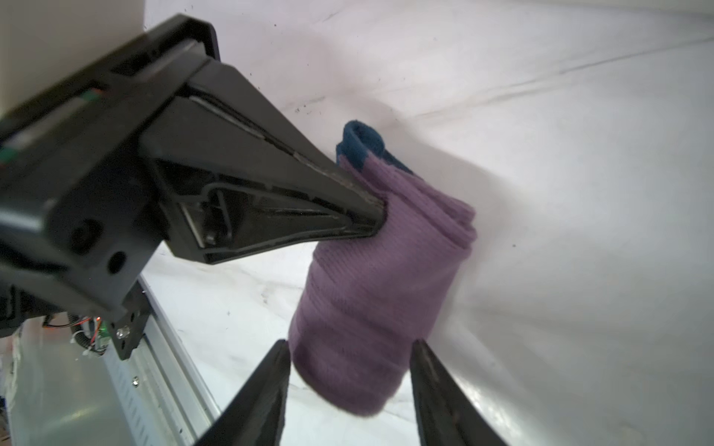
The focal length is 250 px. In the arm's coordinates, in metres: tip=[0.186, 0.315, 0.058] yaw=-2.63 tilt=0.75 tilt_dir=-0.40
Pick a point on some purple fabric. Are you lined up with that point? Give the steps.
Purple fabric: at (378, 284)
Where the gripper would land if lowered straight down: (346, 352)
Offset right in the picture ≈ 0.011 m
Offset up in the picture ≈ 0.025 m
Picture right, in the arm's axes = (cos(yaw), sin(yaw)) = (cos(-2.63), sin(-2.63)) = (-0.872, -0.490)
Picture up, in the arm's axes = (-sin(yaw), cos(yaw)) = (0.490, -0.872)
Move = offset right × picture right + offset up × picture up = 0.011 × (-0.872, -0.490) + 0.025 × (0.490, -0.872) = (0.003, -0.027) m
Target = tip + move = (0.186, 0.315) + (0.003, -0.027) = (0.189, 0.288) m
Distance to move = √(0.003² + (-0.027)²) = 0.027 m
Lined up (within 0.02 m)? 0.027 ≥ 0.02, so no
